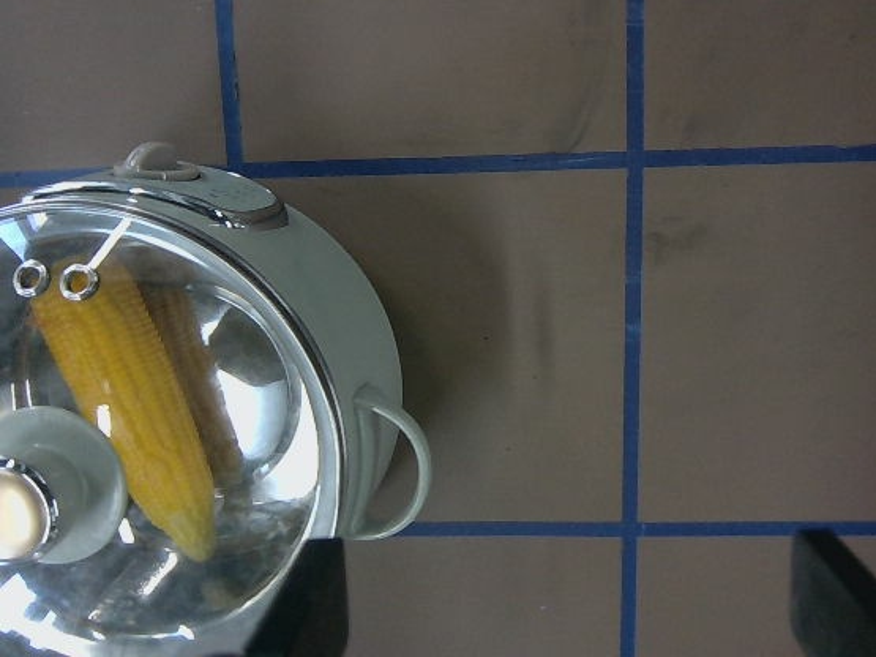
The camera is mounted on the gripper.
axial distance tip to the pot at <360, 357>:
20.4 centimetres.
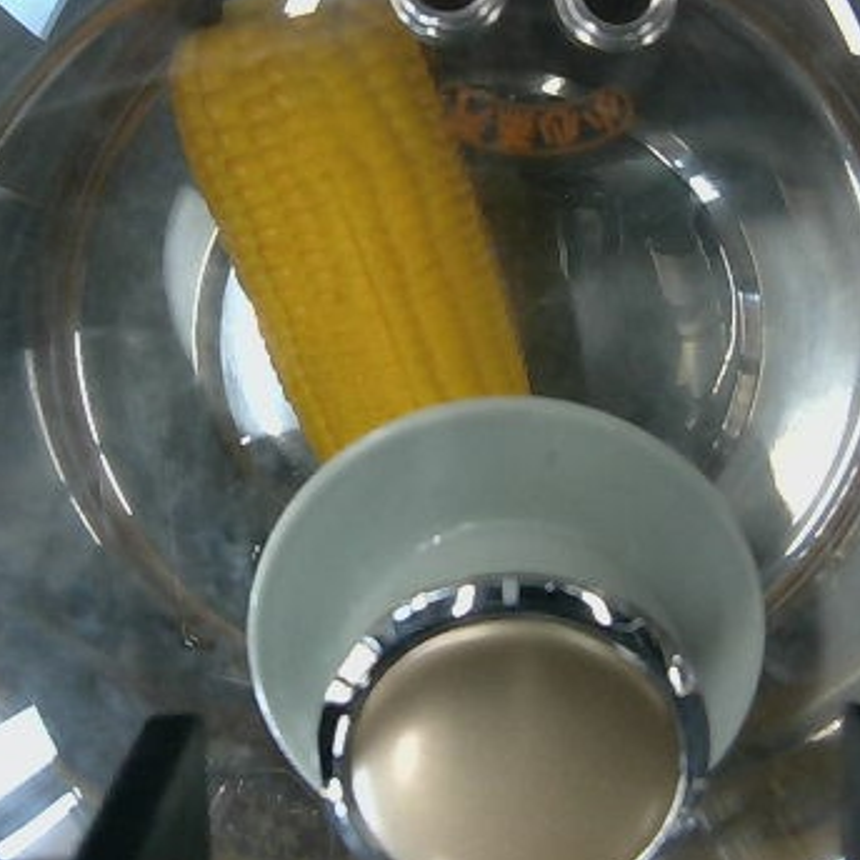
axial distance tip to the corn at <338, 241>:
6.1 centimetres.
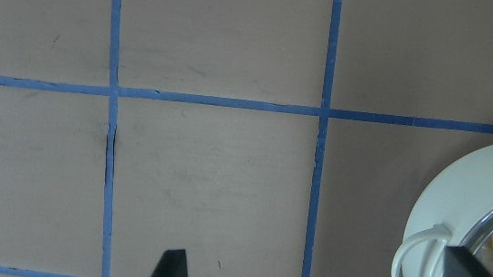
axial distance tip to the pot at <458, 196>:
21.3 centimetres.
